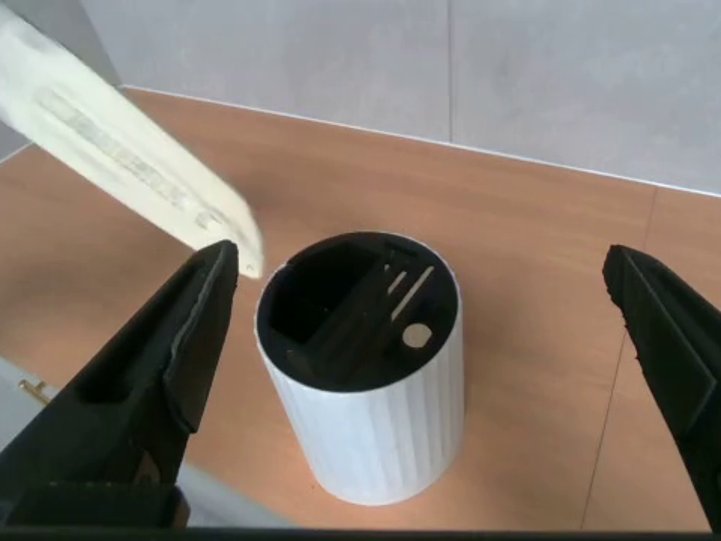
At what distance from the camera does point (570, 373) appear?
Estimated at 0.490 meters.

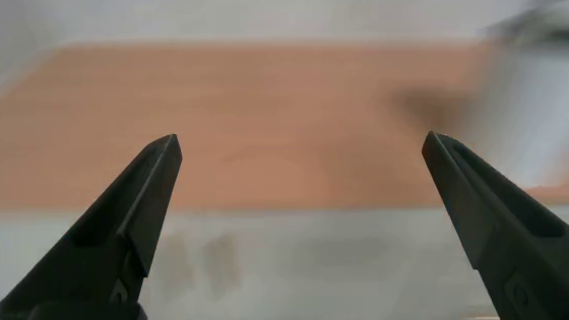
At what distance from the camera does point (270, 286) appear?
Estimated at 0.634 meters.

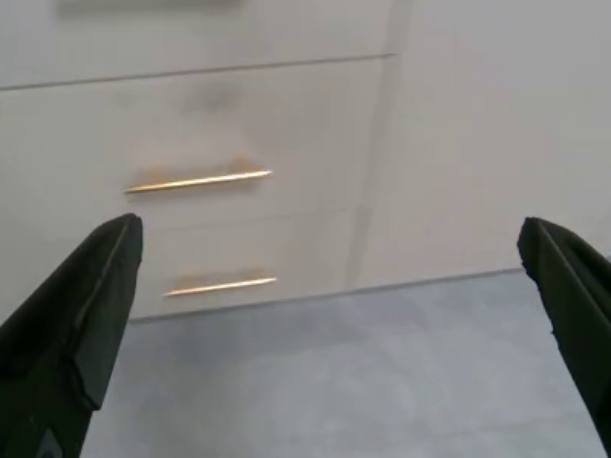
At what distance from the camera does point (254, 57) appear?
Estimated at 0.482 meters.

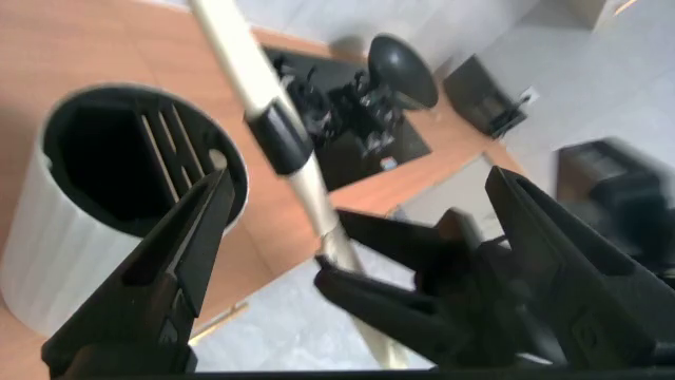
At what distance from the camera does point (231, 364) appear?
Estimated at 1.194 meters.

